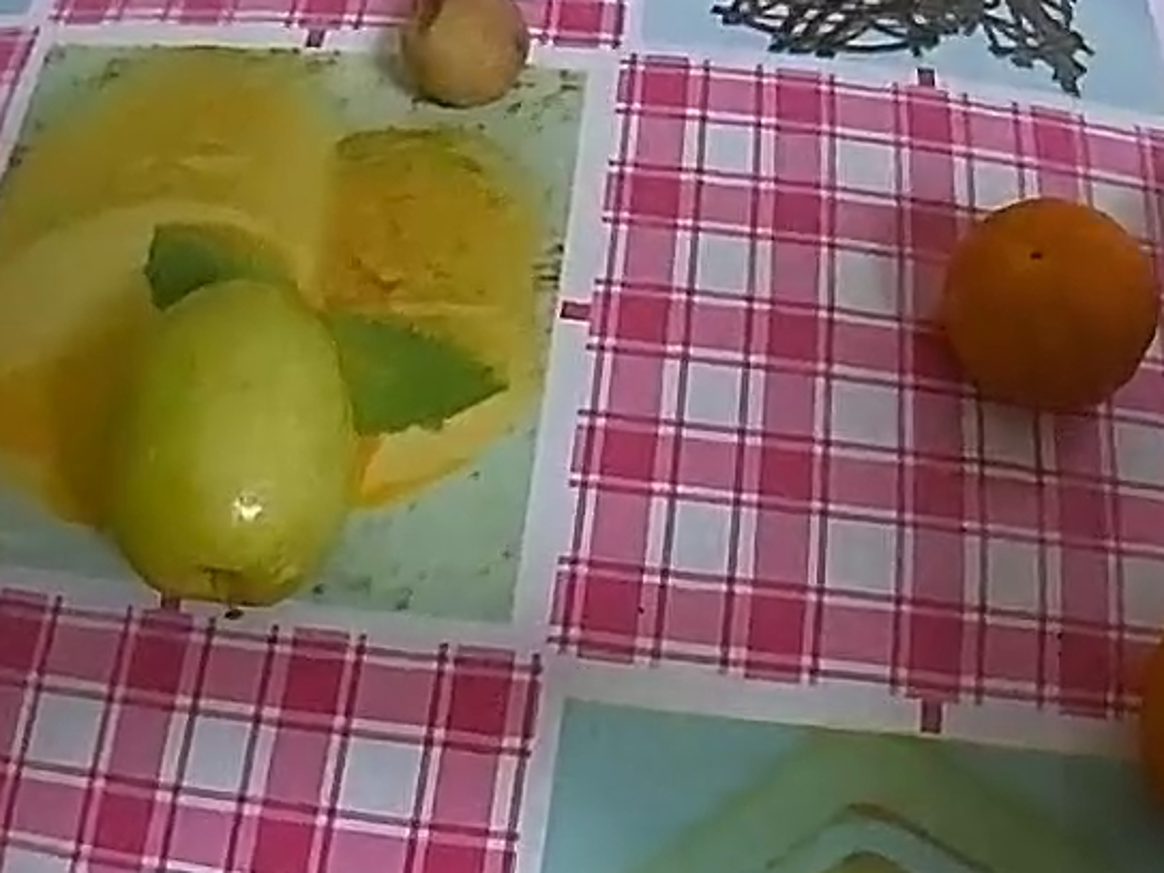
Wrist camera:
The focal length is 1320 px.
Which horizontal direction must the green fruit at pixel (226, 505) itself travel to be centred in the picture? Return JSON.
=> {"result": "right"}
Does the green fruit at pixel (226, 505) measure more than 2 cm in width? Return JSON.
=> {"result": true}
